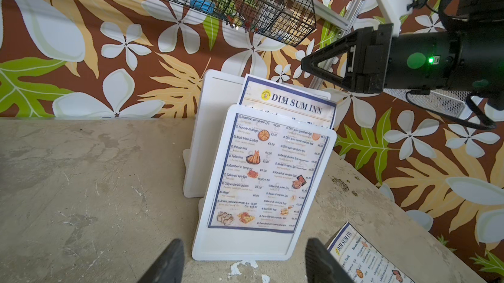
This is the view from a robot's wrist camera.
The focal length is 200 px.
Could you tell me how long the menus located at (266, 95) is in the real world in mm? Answer in JSON. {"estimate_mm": 132}
I'm wondering how far the menus located at (266, 95) is from the menu located at (274, 153). (Unit: mm) Answer in JSON. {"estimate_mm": 74}
